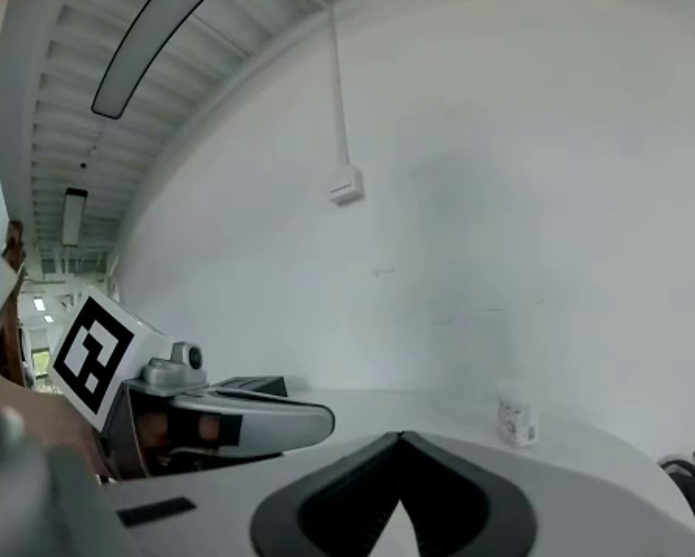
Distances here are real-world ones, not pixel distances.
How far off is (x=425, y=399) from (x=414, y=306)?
8.80 inches

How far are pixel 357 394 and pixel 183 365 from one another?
1.696 feet

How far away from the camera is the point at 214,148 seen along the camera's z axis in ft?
3.57

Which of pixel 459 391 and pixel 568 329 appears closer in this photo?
pixel 568 329

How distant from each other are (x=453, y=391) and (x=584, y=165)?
634 mm

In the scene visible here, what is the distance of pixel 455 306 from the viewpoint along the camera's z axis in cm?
49.4

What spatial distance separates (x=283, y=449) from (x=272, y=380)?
561mm

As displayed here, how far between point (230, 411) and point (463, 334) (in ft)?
1.62

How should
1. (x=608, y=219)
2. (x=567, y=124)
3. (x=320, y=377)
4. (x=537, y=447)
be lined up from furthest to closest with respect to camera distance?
(x=320, y=377) → (x=567, y=124) → (x=608, y=219) → (x=537, y=447)

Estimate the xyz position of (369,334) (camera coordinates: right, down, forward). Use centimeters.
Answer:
(5.7, 14.6, 60.0)

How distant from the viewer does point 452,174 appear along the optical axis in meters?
0.52

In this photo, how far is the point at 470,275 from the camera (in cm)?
48.1

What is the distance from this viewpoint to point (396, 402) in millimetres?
483

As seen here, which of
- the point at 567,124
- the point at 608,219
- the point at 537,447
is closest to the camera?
the point at 537,447

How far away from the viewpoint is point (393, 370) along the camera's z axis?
56.0cm

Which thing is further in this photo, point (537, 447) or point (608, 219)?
point (608, 219)

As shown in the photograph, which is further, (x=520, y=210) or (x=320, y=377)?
(x=320, y=377)

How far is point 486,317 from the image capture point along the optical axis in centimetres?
45.6

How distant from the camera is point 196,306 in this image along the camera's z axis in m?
1.07

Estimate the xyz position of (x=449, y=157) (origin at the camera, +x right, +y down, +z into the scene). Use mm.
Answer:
(238, -309, 522)

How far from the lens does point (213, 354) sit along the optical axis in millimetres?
991

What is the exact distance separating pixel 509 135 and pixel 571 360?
0.56m

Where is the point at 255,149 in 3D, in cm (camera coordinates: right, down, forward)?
(-38.0, -51.5, 90.1)
